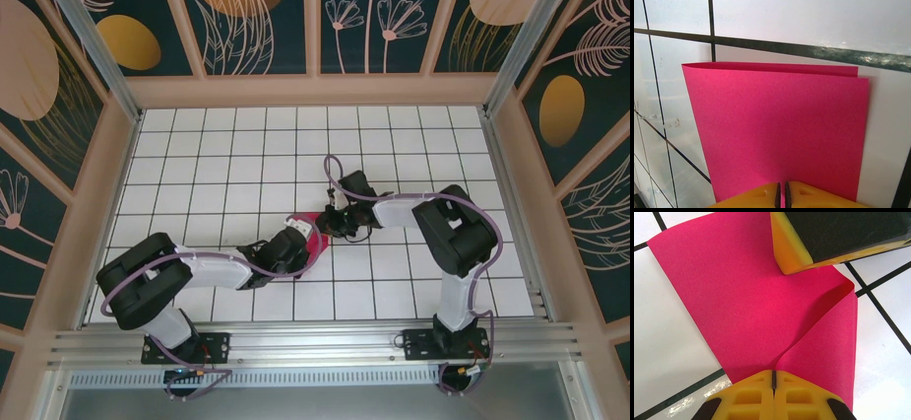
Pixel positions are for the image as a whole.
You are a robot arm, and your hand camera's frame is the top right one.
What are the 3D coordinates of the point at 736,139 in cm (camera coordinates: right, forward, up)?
(-1.8, 10.6, -1.8)

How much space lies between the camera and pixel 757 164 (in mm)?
100

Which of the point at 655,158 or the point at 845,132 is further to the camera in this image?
the point at 655,158

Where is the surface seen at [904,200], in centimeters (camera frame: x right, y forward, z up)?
(3.8, 5.8, -2.8)

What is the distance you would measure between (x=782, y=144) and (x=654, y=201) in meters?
0.346

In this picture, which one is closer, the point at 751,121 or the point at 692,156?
the point at 751,121

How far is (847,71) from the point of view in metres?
0.063

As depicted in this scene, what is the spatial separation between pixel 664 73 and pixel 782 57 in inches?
5.13

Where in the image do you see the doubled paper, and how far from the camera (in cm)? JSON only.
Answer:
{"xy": [779, 129], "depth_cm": 8.4}

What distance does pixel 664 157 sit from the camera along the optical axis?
229 mm

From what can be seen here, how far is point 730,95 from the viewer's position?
0.098m

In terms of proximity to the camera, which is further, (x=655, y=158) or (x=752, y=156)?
(x=655, y=158)

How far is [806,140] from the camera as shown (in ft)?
0.251

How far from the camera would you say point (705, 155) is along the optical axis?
13.3 centimetres

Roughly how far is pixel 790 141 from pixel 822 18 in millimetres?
45

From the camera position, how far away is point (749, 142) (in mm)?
99

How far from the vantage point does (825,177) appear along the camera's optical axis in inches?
2.97

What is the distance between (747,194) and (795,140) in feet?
0.088
